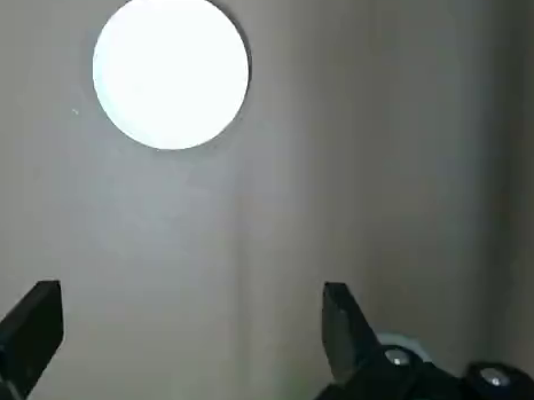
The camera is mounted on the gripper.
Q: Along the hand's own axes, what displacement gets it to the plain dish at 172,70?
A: 2.1 inches to the left, 3.6 inches up, 15.4 inches forward
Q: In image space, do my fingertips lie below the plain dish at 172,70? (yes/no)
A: Yes
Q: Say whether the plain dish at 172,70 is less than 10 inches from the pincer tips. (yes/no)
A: No
